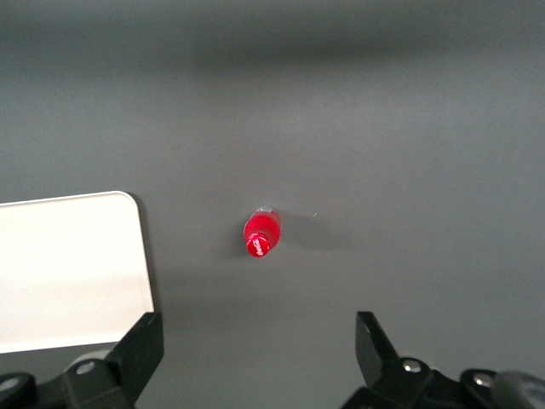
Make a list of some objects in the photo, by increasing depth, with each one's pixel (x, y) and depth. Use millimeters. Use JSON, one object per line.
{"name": "red bottle", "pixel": [262, 230], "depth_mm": 411}
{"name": "white rectangular tray", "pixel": [73, 271], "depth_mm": 581}

